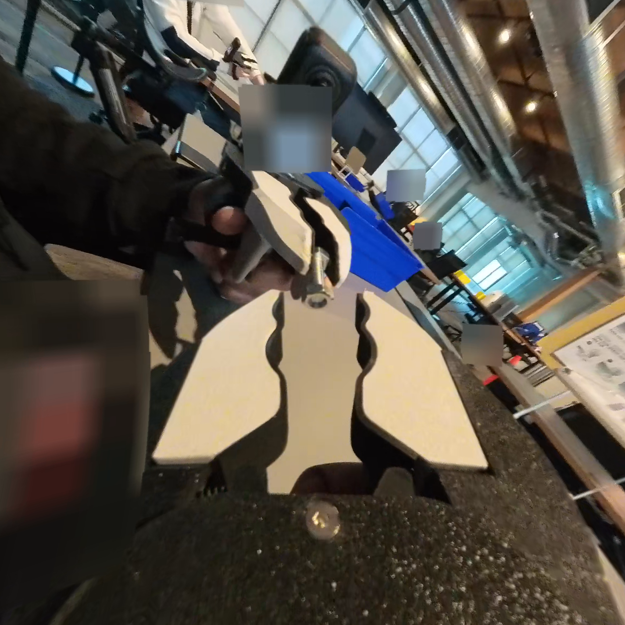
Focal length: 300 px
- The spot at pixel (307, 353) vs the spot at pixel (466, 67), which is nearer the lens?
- the spot at pixel (307, 353)
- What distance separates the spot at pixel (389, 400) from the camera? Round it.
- roughly 3 in
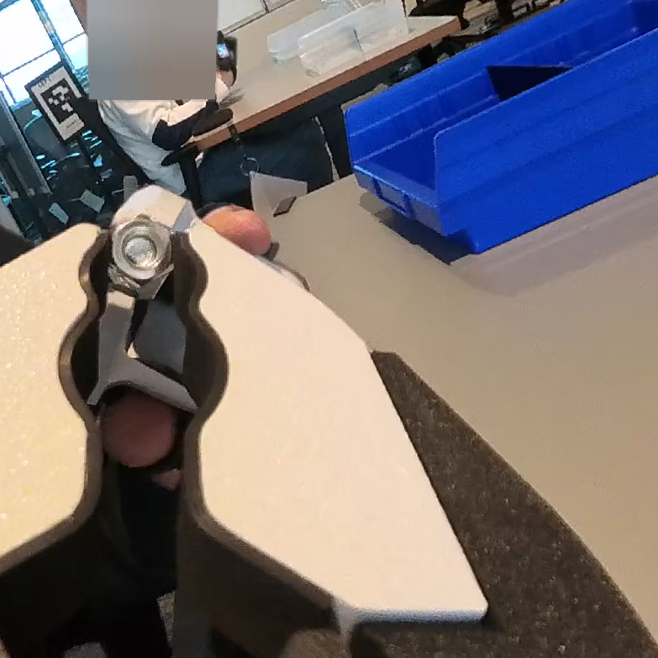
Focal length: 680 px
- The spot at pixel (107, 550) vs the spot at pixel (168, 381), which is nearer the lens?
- the spot at pixel (168, 381)
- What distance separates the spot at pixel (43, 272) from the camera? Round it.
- roughly 4 in
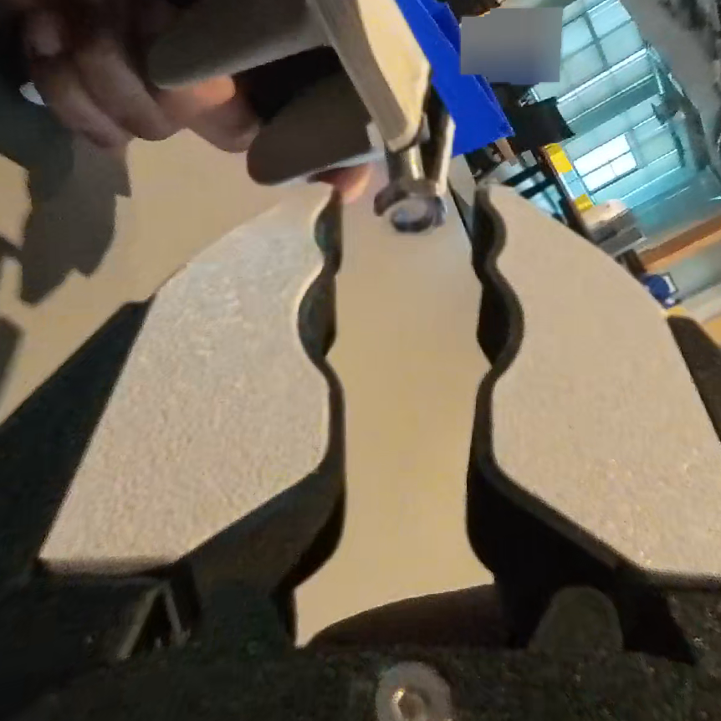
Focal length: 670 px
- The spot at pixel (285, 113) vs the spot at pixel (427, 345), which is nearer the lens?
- the spot at pixel (285, 113)
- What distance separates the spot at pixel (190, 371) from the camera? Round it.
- roughly 3 in
